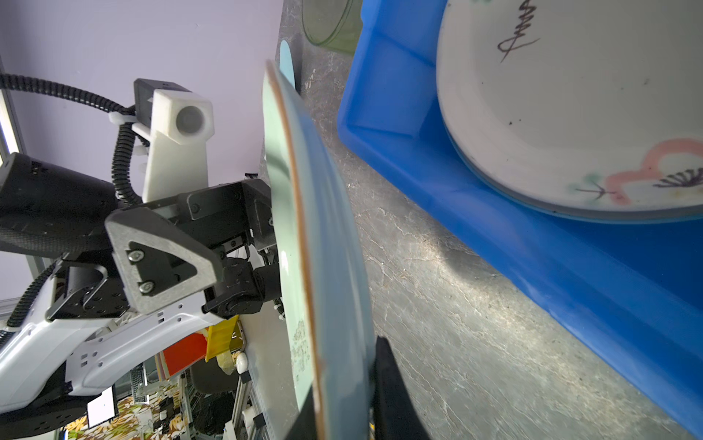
(1) For this image, is the camera closer to the point at (300,415) or not, when compared with the point at (598,334)?
Solution: Yes.
(2) depth from camera for the point at (78,402)
(Unit: cm)
Solution: 33.9
(3) How far back from the lens is the point at (575,397) in cm?
Solution: 17.6
(4) What's the camera's distance to the point at (430,60) in cm?
Solution: 20.8
